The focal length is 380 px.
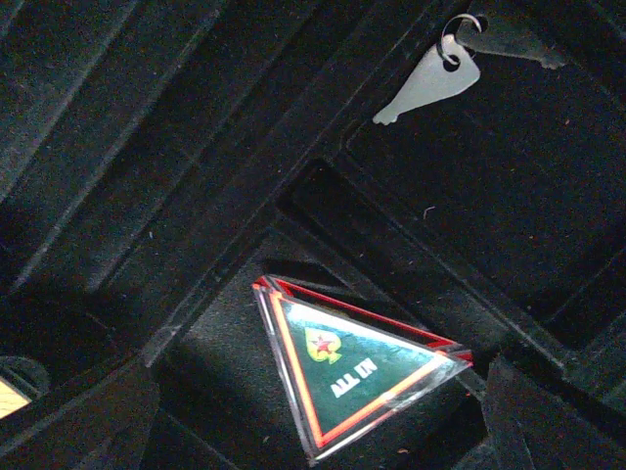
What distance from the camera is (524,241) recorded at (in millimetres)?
128

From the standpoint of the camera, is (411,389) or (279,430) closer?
(411,389)

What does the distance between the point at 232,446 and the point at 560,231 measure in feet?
0.45

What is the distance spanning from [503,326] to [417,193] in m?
0.06

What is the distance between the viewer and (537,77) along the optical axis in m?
0.12

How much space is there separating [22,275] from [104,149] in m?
0.06

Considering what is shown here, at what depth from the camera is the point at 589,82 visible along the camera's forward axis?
119 mm

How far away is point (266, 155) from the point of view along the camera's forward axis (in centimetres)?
12.7

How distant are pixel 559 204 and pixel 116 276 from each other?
154 millimetres

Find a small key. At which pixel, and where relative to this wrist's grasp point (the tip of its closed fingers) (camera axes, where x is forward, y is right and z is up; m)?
(430, 83), offset (0.025, 0.036, 0.081)

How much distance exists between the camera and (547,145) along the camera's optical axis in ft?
0.40

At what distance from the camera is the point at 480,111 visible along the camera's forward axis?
0.12 meters

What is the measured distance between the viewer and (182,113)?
125mm

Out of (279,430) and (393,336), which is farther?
(279,430)

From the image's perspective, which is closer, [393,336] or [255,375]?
[393,336]

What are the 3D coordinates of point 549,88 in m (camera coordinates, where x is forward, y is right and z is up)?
(0.119, 0.074, 0.046)

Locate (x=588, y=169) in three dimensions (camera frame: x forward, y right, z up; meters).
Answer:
(0.123, 0.089, 0.021)

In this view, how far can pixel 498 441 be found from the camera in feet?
0.28
